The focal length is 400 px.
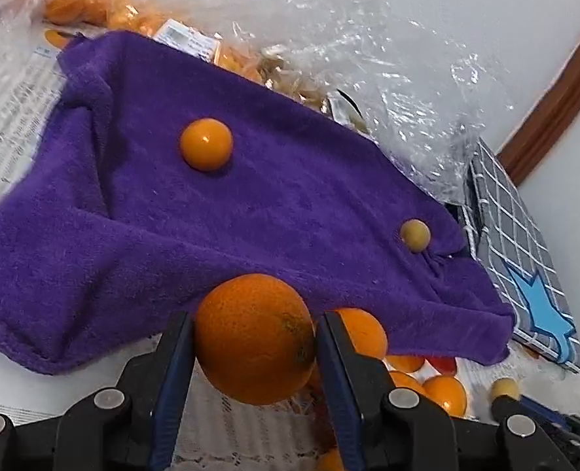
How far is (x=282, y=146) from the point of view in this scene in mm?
343

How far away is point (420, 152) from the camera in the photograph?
1.408 ft

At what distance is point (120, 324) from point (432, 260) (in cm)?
28.4

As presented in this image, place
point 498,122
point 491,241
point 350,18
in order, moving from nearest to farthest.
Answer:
point 350,18 → point 491,241 → point 498,122

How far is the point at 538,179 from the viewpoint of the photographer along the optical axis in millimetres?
689

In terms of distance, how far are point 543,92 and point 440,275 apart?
1.898ft

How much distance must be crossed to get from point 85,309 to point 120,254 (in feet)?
0.077

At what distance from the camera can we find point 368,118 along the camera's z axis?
1.284ft

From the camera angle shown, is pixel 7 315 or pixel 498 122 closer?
pixel 7 315

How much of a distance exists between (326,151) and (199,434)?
29.0cm

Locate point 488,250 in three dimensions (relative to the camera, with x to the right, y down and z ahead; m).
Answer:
(0.236, 0.019, 0.436)

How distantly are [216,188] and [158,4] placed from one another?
229mm

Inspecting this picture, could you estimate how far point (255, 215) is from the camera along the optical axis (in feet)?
0.808

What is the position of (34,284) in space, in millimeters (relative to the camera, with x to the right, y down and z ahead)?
(-86, 17, 115)

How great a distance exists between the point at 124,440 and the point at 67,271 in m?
0.072

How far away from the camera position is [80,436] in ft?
0.204

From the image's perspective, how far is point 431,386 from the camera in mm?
201

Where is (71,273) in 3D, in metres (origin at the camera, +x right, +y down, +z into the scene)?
(-0.072, 0.013, 0.119)

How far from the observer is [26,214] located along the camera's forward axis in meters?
0.121

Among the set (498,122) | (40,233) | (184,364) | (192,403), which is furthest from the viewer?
(498,122)

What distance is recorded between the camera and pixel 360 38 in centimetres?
40.6

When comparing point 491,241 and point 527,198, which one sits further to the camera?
point 527,198

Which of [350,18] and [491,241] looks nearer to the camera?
[350,18]
